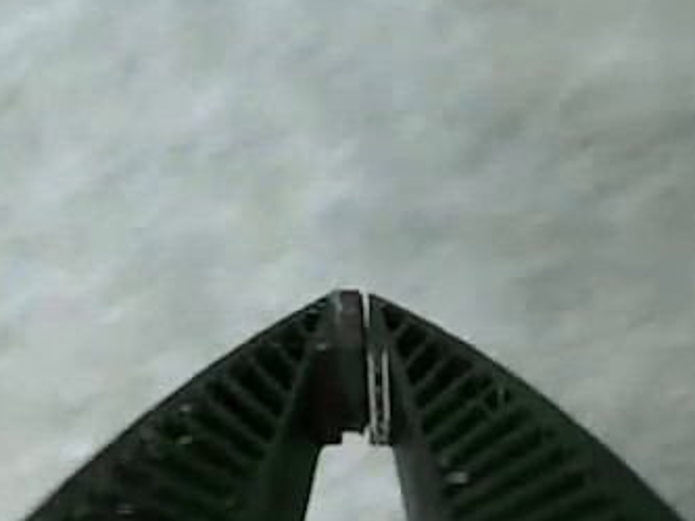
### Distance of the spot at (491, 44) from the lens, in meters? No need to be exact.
Looks like 0.17 meters.

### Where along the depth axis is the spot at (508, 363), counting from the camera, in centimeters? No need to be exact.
Maybe 18 centimeters.

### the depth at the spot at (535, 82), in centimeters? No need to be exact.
It's 17 centimeters away.

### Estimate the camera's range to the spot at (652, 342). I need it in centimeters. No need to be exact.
It's 18 centimeters away.

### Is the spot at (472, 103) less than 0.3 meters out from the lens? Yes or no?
Yes

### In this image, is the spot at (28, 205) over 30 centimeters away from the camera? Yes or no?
No

